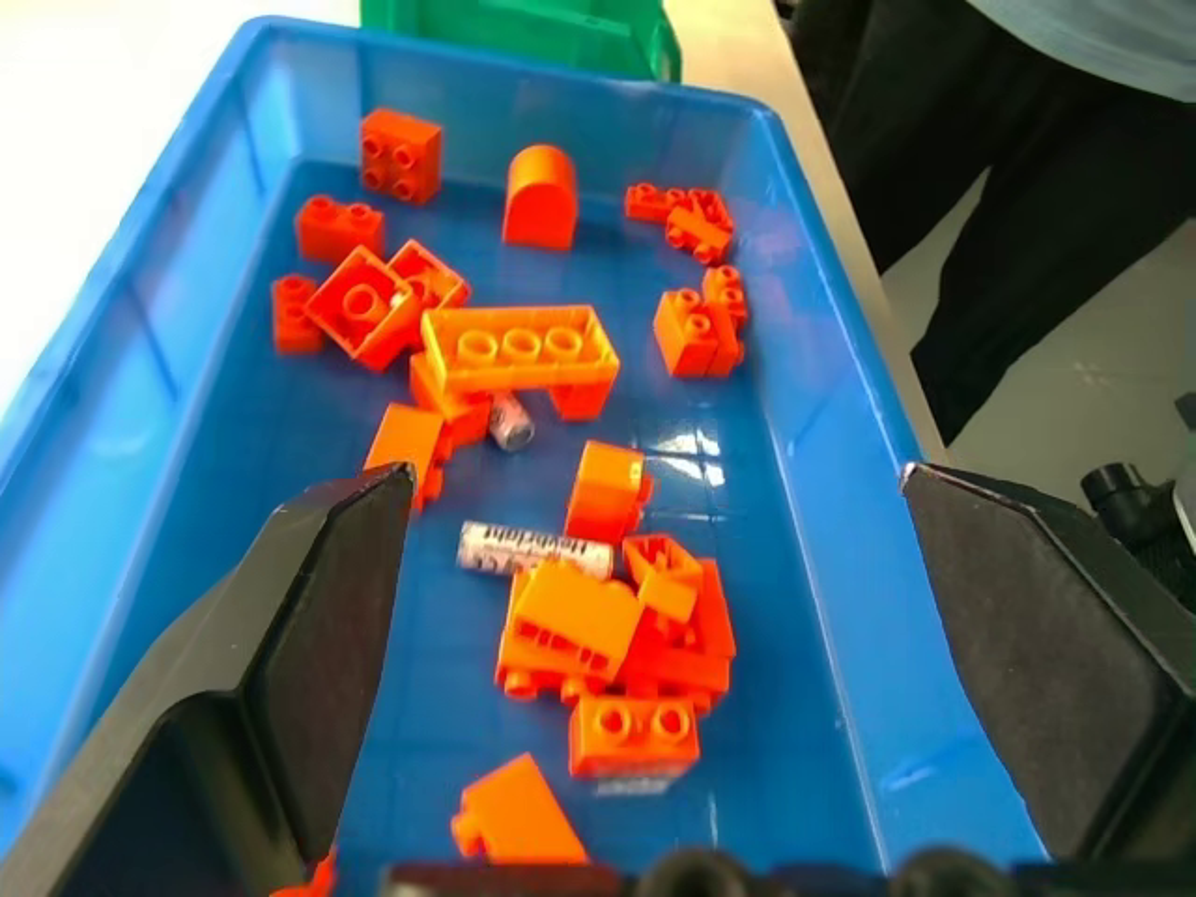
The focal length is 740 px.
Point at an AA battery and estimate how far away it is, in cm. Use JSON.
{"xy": [492, 550], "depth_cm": 20.9}
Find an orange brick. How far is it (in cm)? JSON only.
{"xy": [621, 737], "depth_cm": 17.6}
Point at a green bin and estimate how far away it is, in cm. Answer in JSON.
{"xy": [625, 38], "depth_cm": 31.8}
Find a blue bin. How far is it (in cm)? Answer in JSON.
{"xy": [159, 428], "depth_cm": 21.0}
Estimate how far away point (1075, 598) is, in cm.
7.0
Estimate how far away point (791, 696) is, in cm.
21.5
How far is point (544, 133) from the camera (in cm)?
32.5
